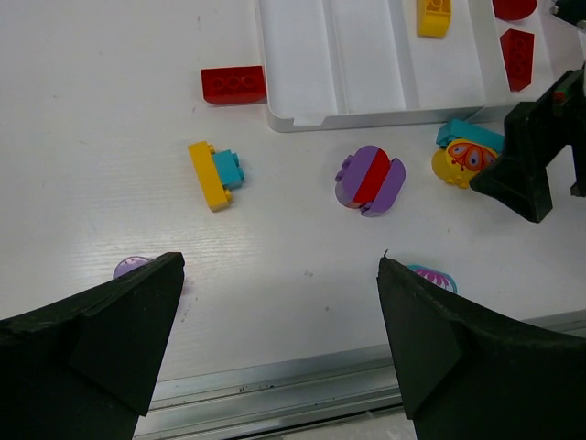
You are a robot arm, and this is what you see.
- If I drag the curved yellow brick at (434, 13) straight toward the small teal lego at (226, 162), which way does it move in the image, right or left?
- Left.
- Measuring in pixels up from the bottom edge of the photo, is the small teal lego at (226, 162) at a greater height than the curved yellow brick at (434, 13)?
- No.
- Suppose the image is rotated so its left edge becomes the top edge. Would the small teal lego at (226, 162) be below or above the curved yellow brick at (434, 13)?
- Above.
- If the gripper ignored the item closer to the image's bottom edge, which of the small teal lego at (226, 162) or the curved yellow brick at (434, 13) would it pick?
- The curved yellow brick.
